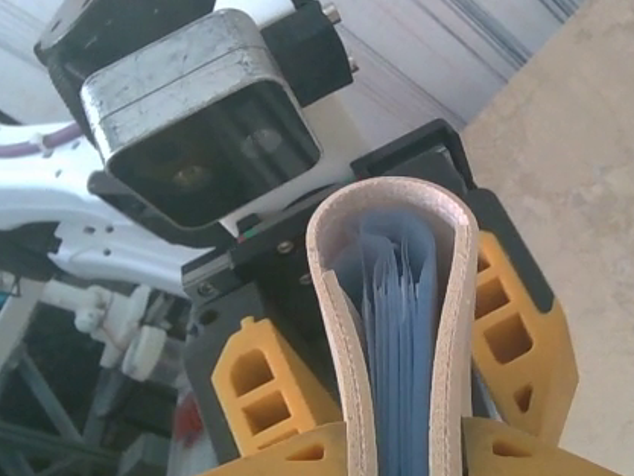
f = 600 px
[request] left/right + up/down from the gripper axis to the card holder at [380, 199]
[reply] 0.005 m to the left; 0.032 m up
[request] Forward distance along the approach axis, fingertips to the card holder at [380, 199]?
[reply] 0.025 m
